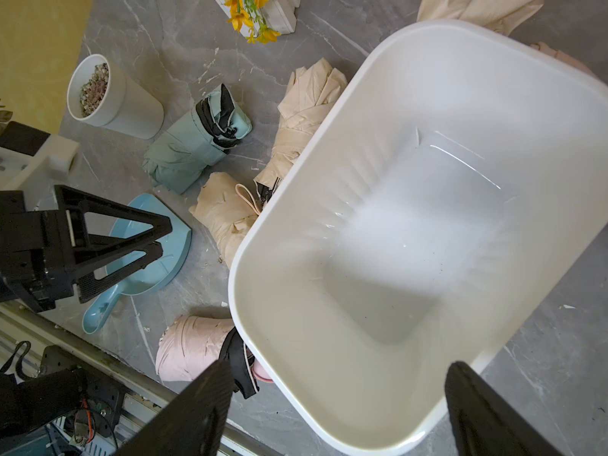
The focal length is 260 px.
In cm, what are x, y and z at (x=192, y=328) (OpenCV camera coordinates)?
(-13.8, 11.8, 34.2)

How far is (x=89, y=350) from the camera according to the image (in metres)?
0.471

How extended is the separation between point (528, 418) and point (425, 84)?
0.296 meters

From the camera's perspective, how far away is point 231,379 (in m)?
0.104

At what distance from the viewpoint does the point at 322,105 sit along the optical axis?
289mm

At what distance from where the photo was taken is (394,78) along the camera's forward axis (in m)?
0.193

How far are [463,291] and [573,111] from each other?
0.161 m

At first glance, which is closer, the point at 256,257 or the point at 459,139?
the point at 256,257

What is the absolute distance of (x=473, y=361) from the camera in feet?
0.419

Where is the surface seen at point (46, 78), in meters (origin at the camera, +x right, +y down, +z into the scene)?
(-0.538, -0.294, 0.612)

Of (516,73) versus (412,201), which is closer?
(516,73)

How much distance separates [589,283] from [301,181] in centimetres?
27.4

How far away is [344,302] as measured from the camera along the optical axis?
300mm

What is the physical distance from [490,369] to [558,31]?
332 mm

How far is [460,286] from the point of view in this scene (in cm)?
24.6

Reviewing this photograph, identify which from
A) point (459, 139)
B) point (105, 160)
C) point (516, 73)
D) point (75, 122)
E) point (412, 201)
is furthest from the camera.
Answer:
point (75, 122)

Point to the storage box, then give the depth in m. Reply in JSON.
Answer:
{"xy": [237, 276], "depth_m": 0.200}

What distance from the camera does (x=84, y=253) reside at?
0.770 feet
